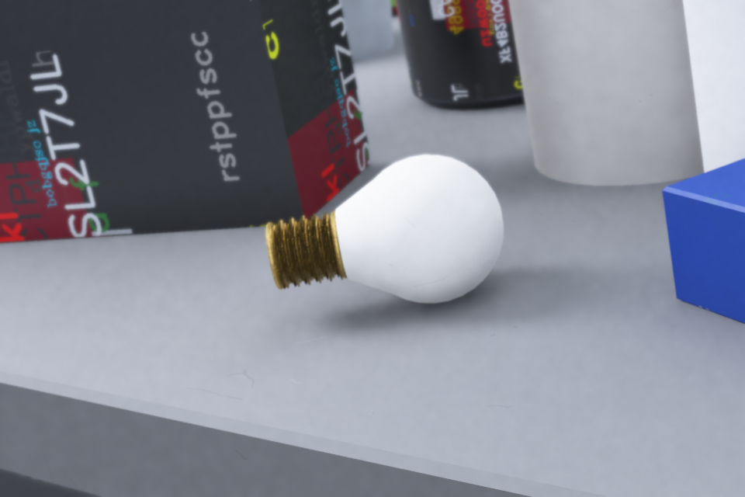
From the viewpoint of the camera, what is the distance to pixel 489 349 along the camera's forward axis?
33.6 cm

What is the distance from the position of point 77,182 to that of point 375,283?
0.476 ft

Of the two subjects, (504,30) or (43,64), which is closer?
(43,64)

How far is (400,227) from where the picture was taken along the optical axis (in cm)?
35.0

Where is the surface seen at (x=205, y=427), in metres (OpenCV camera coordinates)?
(-0.036, 0.038, 0.331)

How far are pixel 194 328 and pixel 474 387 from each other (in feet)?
0.30

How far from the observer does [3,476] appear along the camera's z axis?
7.454 ft

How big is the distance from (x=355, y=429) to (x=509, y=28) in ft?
0.79

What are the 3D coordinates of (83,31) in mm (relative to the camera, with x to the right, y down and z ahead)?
(-84, -63, 450)

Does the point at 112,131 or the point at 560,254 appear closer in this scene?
the point at 560,254

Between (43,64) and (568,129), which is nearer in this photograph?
(568,129)

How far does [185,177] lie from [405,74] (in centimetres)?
17.8

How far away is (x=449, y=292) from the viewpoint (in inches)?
14.07

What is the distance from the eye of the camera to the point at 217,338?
1.227 feet

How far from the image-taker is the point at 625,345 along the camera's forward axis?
1.063ft

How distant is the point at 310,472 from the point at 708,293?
0.09 meters

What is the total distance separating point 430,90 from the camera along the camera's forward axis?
54.3 cm

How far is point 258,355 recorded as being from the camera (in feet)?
1.18

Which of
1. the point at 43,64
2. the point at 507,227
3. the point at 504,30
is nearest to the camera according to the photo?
the point at 507,227

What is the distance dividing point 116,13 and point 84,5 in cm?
1.1

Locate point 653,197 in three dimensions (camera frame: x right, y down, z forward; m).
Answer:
(0.075, -0.014, 0.412)

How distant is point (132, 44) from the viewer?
446mm

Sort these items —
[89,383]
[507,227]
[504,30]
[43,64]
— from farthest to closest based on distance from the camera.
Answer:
[504,30]
[43,64]
[507,227]
[89,383]
